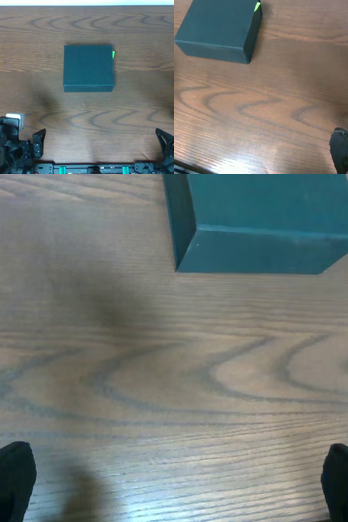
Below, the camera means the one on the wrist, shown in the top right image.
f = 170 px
In the image from the wrist camera, what shift lines the gripper up on the container @ [220, 27]? Answer: Left by 7.2 cm and up by 0.8 cm.
How far should the end effector advance along its axis to be level with the container @ [220, 27]? Answer: 38.8 cm.
